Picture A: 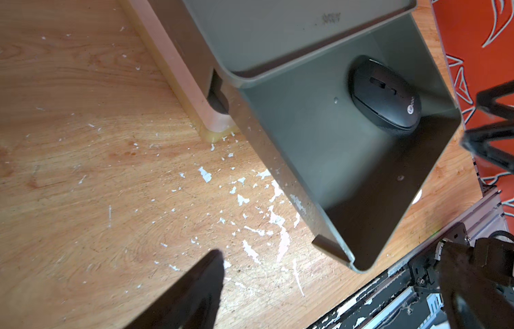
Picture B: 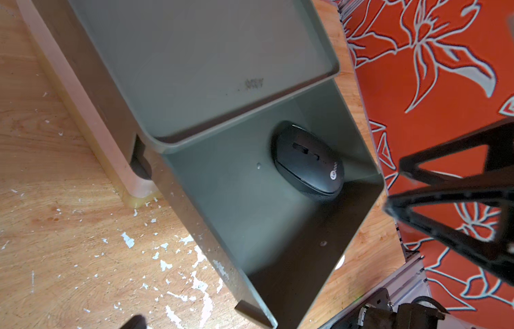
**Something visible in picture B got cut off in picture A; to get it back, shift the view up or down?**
up

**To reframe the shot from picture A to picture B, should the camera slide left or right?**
right

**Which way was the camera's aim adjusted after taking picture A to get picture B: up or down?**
up

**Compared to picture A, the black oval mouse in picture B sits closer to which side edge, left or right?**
left

